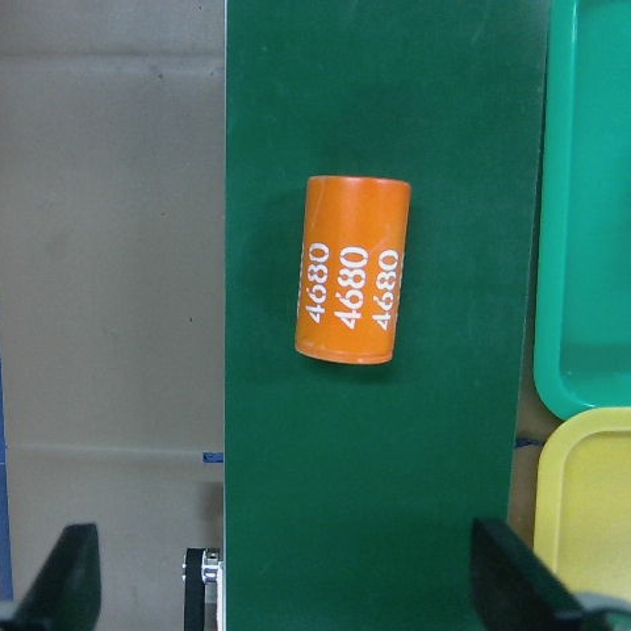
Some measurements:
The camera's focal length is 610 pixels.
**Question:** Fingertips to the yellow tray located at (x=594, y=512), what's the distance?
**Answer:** That's about 0.314 m.

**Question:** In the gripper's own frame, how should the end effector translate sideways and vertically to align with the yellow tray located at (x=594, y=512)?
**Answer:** You'd move 0.213 m right and 0.086 m down.

